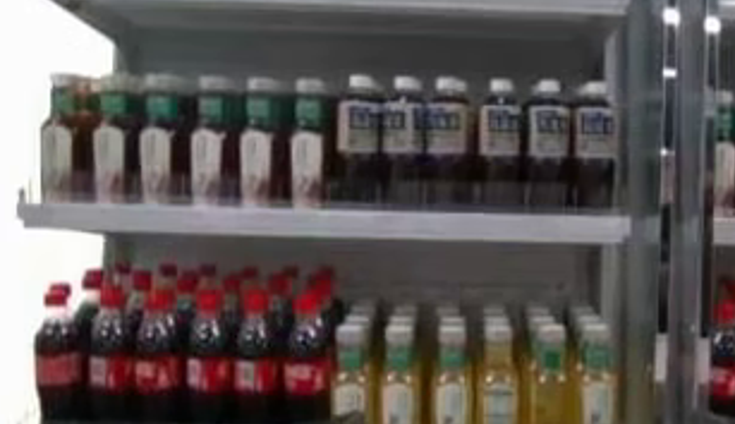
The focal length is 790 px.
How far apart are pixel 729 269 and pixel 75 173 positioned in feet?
3.685

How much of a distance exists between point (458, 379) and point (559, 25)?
23.39 inches

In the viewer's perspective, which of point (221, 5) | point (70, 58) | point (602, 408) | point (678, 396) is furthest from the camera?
point (70, 58)

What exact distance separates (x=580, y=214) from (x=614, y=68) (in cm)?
27.6

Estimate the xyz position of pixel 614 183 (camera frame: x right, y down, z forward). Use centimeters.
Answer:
(37.5, -4.4, 116.6)

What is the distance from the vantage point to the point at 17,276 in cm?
186.6

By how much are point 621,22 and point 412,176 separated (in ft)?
1.355

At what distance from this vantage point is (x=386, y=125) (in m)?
1.191

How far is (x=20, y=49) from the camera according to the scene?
1.860 m

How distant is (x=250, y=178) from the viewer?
47.47 inches

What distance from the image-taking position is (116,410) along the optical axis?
1192 mm

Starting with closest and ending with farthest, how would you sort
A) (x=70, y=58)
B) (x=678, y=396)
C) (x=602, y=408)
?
(x=678, y=396)
(x=602, y=408)
(x=70, y=58)

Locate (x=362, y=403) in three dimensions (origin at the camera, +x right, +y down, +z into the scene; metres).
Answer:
(-0.004, 0.276, 1.145)

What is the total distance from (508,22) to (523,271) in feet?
1.525

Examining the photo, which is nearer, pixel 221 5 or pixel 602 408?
pixel 602 408

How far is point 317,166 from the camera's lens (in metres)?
1.188

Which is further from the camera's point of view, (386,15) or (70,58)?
(70,58)

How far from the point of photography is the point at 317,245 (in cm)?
148.9

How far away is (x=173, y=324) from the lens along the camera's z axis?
1190 mm

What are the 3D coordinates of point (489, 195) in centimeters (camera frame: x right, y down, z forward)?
(18.5, -2.5, 117.4)

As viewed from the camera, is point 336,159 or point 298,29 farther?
point 298,29

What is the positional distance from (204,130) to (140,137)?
0.105m

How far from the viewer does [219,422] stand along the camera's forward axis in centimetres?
118.2
